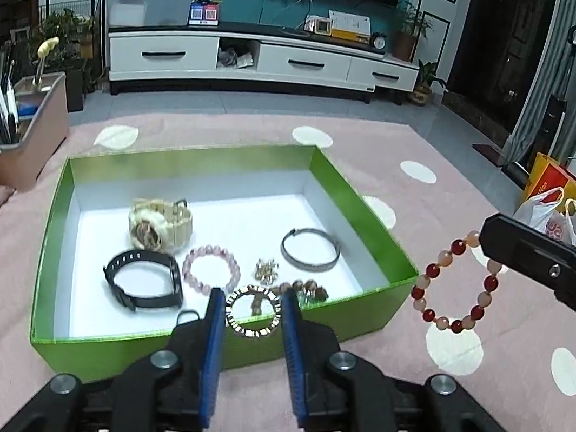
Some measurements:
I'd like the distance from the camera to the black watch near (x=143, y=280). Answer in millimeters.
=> 285 millimeters
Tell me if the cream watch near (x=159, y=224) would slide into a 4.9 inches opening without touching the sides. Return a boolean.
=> True
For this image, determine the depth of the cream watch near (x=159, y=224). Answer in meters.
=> 0.29 meters
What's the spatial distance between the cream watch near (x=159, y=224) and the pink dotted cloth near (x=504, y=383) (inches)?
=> 15 inches
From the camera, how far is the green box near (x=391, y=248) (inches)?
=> 10 inches
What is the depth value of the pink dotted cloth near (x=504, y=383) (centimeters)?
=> 23 centimeters
